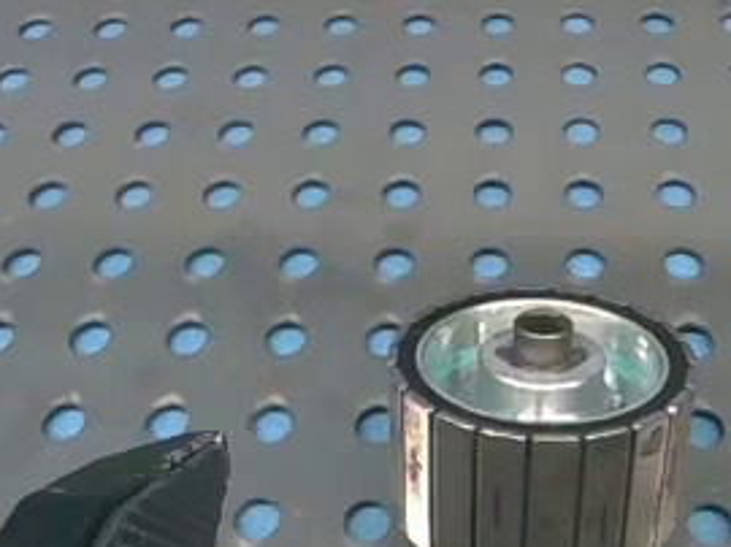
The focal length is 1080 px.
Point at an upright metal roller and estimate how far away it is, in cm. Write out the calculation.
Pixel: (542, 440)
Edge pixels: (402, 440), (683, 440)
Size in pixels = 683 - 402 = 281 px
Physical size ~ 3.6 cm
Depth = focal length * physical size / size in pixels = 1080 * 3.6 / 281 = 13.8 cm
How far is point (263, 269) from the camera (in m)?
0.194
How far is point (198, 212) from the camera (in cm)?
20.3
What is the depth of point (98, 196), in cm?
20.7
